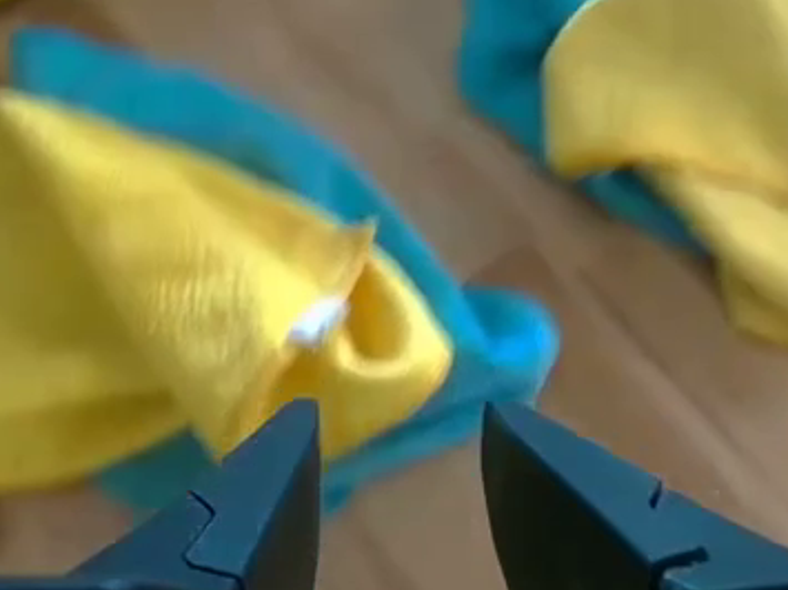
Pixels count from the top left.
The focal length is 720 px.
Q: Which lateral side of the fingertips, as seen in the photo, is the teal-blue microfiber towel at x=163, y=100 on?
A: left
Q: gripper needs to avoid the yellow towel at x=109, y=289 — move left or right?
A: right
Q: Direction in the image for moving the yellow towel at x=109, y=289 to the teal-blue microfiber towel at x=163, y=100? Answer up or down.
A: up
